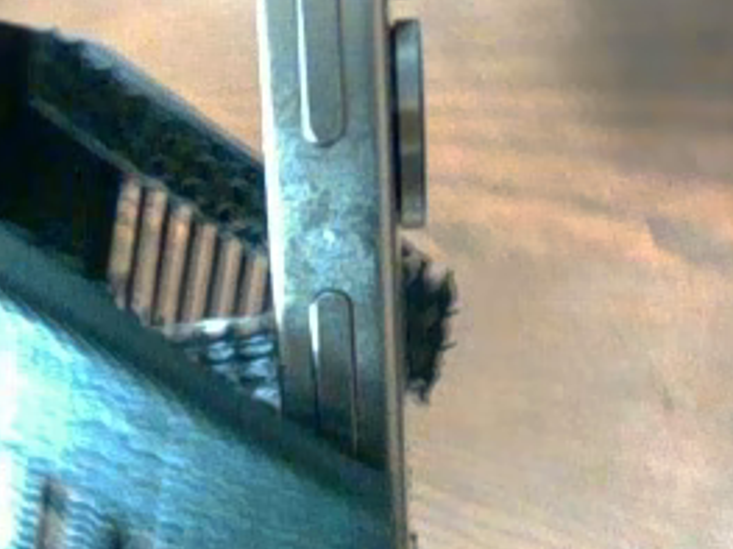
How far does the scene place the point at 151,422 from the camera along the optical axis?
5.1 cm

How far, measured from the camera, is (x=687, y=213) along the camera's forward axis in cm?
24.4

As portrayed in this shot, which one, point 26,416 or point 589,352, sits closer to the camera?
point 26,416

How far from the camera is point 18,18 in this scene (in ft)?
2.574

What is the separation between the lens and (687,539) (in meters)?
0.217

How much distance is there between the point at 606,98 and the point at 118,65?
172 mm

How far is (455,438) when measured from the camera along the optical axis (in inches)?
11.02

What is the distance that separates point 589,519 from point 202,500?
8.07 inches

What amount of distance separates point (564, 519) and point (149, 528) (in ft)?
0.687

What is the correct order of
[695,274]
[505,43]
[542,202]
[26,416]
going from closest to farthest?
[26,416], [695,274], [542,202], [505,43]

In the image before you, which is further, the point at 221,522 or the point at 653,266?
the point at 653,266

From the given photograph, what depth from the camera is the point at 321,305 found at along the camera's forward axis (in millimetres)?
62

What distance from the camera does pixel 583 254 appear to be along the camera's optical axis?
265 mm

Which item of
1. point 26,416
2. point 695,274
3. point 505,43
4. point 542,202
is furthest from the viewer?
point 505,43

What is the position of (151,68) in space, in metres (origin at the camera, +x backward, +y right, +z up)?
(-0.534, -0.127, 0.121)

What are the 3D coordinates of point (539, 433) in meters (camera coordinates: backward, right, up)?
(-0.257, 0.049, -0.045)

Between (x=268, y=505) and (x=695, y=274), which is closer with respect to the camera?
(x=268, y=505)

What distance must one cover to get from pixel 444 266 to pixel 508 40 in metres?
0.081

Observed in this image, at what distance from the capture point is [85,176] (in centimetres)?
14.6

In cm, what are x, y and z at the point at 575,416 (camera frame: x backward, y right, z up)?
(-25.0, 5.7, -3.9)

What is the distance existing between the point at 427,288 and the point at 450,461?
162 mm

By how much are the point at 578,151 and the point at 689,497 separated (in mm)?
108

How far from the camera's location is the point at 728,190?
0.236 m
